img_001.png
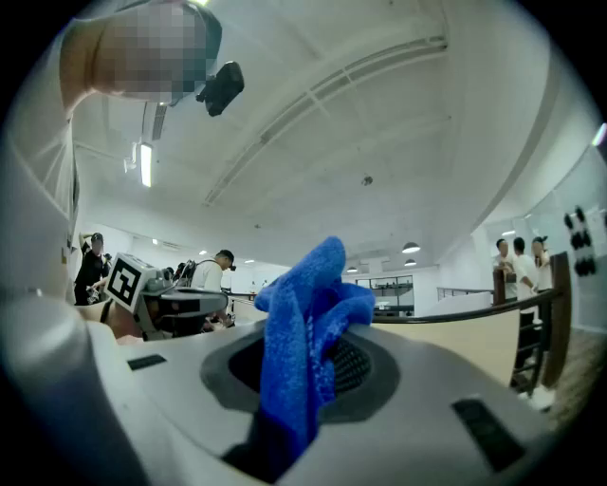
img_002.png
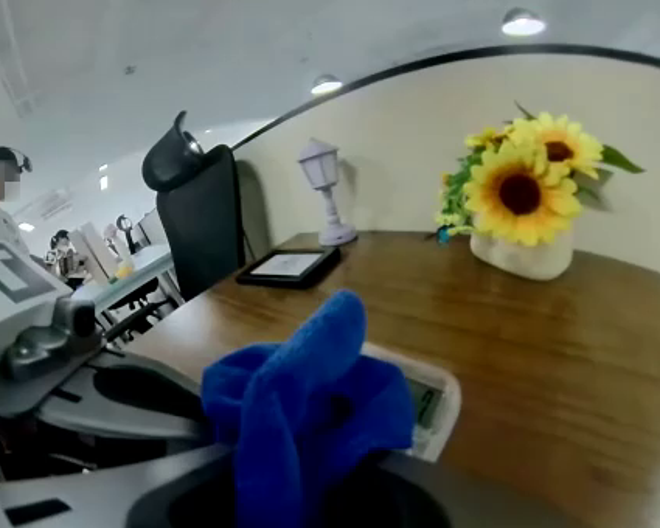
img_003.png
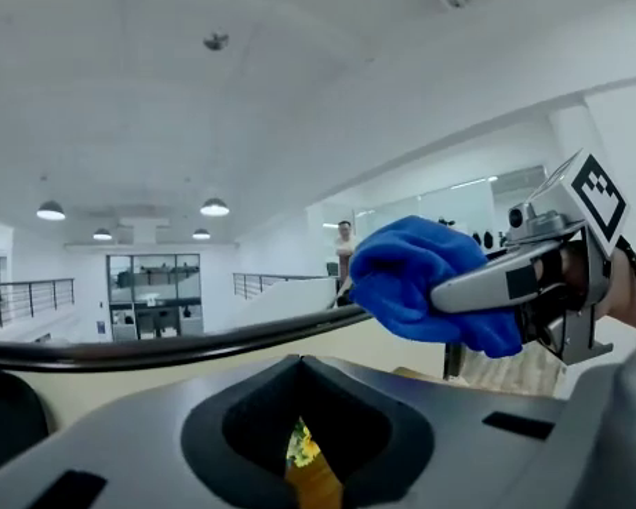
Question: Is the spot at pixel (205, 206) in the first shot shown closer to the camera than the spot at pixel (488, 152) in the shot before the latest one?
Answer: no

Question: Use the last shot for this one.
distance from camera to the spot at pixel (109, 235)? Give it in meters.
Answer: 3.9 m

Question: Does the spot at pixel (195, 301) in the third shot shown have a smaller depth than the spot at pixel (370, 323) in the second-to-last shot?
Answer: no

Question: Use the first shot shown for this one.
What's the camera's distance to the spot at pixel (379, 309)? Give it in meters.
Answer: 6.3 m

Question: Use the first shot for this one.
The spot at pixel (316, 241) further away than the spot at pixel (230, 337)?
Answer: yes

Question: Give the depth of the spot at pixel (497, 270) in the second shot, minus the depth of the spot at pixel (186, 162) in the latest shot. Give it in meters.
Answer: -3.1 m

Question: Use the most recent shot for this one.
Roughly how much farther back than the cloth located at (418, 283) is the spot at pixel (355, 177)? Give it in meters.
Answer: 2.2 m

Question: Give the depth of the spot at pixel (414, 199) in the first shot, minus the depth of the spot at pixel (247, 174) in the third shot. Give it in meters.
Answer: -1.0 m

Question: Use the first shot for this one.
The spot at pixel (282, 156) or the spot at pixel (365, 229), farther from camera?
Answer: the spot at pixel (365, 229)

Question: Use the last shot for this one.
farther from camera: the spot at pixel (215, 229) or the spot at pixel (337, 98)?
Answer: the spot at pixel (215, 229)

